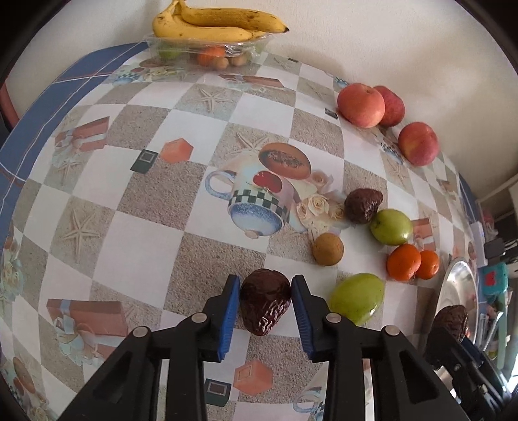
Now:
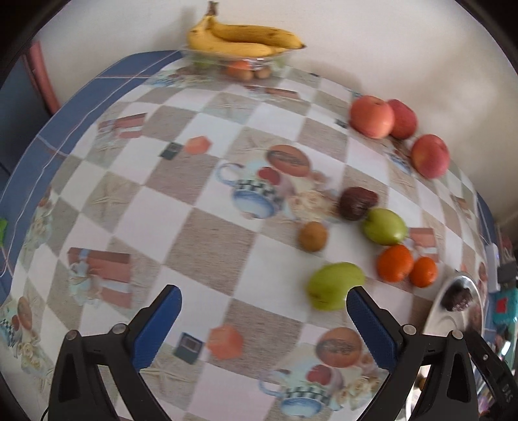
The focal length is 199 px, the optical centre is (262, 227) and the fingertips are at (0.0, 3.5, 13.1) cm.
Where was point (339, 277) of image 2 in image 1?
[366, 294]
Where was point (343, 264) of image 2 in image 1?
[364, 277]
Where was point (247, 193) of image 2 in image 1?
[246, 207]
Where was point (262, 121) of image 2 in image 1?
[248, 115]
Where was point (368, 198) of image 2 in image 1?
[377, 200]
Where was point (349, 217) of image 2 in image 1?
[358, 221]
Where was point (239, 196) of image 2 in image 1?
[237, 211]
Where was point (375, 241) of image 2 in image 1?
[384, 243]
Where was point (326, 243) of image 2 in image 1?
[342, 256]
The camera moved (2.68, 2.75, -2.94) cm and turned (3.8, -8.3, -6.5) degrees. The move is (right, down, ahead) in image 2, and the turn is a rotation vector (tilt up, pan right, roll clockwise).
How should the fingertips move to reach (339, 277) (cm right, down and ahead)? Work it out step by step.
Match in image 1: (366, 294)
Lens distortion: too large to triangulate
Depth by eye ≈ 14.1 cm
Right of the camera ≈ 5.9 cm
Down from the camera ≈ 3.8 cm
From the fingertips = (right, down, depth) − fingertips = (5.9, 3.8, 14.1) − (0.0, 3.5, 13.1) = (5.9, 0.3, 1.0) cm
Would closing now pinch that exact spot? no
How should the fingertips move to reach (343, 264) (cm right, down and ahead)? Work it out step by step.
Match in image 1: (364, 277)
Lens distortion: too large to triangulate
Depth by eye ≈ 15.2 cm
Right of the camera ≈ 6.7 cm
Down from the camera ≈ 3.0 cm
From the fingertips = (right, down, depth) − fingertips = (6.7, 3.0, 15.2) − (0.0, 3.5, 13.1) = (6.7, -0.5, 2.1) cm
Would closing now pinch that exact spot? no
